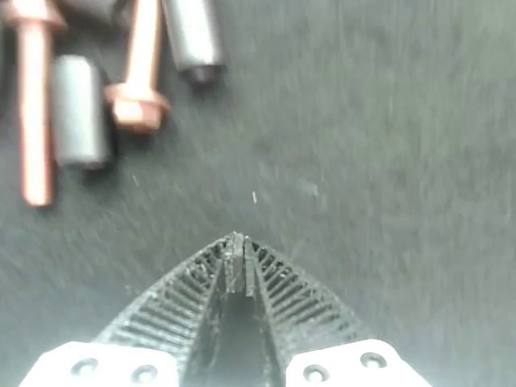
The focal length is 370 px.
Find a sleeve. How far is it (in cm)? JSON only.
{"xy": [76, 109], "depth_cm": 13.2}
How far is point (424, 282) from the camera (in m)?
0.127
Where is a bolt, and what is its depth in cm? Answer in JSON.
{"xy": [141, 81], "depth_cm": 13.4}
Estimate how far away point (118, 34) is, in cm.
14.4
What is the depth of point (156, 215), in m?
0.141
